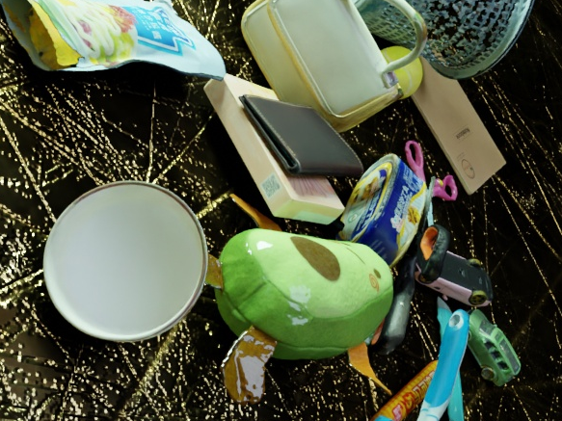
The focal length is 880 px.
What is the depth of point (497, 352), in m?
0.98
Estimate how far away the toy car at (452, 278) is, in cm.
99.5
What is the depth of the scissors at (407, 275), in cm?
88.5
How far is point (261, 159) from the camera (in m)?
0.81
